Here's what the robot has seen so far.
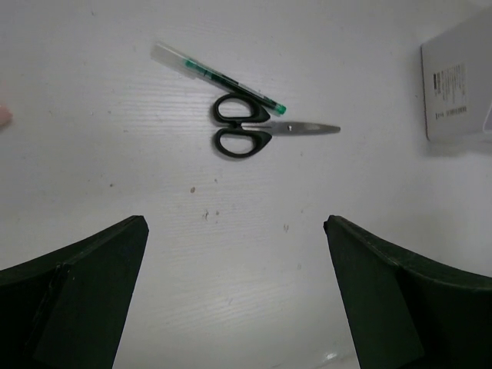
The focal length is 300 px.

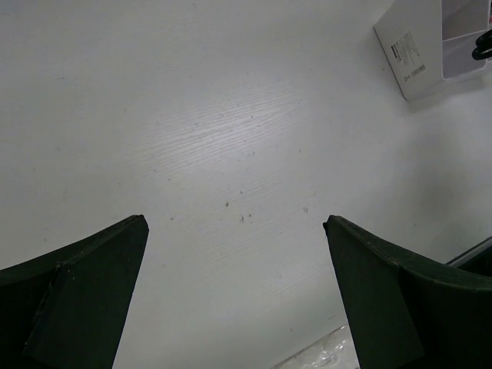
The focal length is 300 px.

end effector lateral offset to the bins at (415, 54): Right 25 cm.
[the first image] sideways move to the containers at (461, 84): Right 27 cm.
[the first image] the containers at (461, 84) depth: 37 cm.
